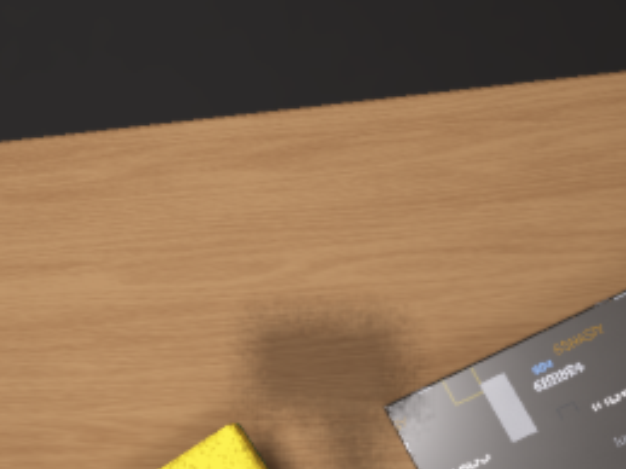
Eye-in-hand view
Between pixel x=293, y=262 and pixel x=196, y=6, the object deeper in the scene is pixel x=196, y=6.
In the real scene, pixel x=211, y=20 and pixel x=8, y=223 are separated by 39 inches, point to point.
Pixel x=293, y=262 and pixel x=175, y=337 are 3 inches apart.
The distance between the camera and pixel x=211, y=20 comes out to 54 inches.
Pixel x=192, y=438 is at a depth of 16 inches.
The photo places pixel x=356, y=380 at a depth of 16 inches.
The depth of pixel x=8, y=223 is 17 inches.
The z-distance from the camera to pixel x=175, y=337 is 17 inches.
